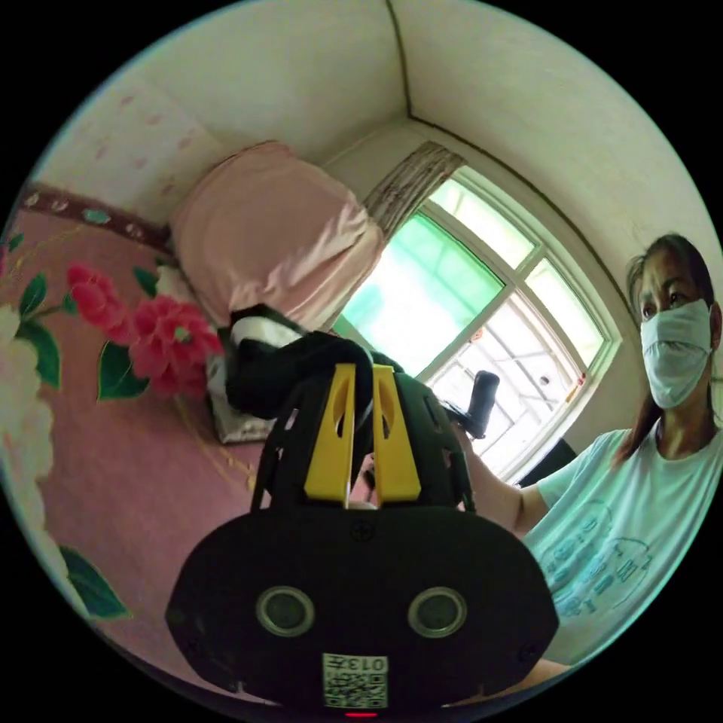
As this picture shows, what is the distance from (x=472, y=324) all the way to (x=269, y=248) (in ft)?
4.06

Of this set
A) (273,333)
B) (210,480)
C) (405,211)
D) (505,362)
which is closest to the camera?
(210,480)

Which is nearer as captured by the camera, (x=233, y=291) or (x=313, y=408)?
(x=313, y=408)

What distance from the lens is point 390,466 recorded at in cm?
6.9

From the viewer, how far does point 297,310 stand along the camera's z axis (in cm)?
96.9

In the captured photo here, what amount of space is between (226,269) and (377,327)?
39.08 inches

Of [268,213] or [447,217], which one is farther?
[447,217]

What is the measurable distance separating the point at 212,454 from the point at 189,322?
531mm

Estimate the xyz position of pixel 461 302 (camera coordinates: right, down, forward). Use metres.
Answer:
(0.667, -0.450, 1.318)

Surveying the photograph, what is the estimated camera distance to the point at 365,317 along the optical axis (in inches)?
56.81

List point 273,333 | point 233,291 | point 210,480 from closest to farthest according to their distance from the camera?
point 210,480 → point 273,333 → point 233,291

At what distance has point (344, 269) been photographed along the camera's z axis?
3.499 feet

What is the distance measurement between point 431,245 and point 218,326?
56.08 inches

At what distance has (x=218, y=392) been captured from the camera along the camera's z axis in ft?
1.44

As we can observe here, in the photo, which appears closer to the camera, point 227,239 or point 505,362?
point 227,239

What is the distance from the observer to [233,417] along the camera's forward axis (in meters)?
0.45

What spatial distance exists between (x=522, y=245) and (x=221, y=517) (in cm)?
214.7

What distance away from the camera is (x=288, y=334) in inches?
22.45

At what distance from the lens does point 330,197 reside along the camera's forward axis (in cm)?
80.7

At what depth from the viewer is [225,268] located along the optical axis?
2.391 feet

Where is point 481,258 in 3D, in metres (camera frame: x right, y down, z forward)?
(0.834, -0.774, 1.246)

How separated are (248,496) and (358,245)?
117.5cm

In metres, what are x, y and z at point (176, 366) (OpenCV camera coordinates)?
(-0.525, -0.005, 0.456)
